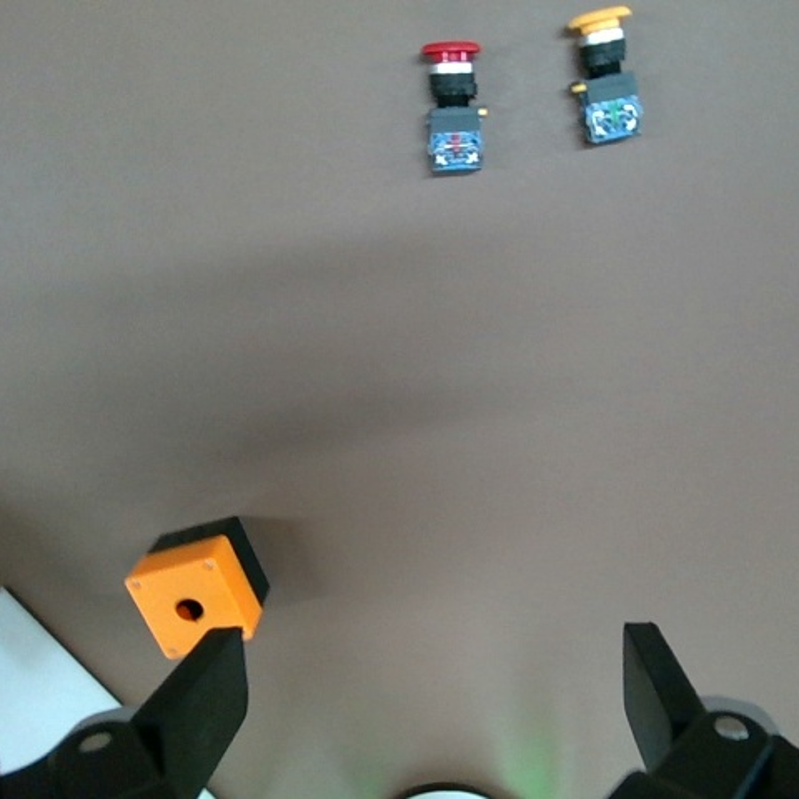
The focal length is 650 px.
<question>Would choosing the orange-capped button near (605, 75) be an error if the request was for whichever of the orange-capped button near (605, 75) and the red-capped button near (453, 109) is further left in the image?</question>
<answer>Yes.</answer>
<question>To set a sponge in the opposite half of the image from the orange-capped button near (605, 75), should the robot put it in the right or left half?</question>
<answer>Left.</answer>
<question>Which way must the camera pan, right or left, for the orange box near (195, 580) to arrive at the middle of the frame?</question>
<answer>Left.</answer>
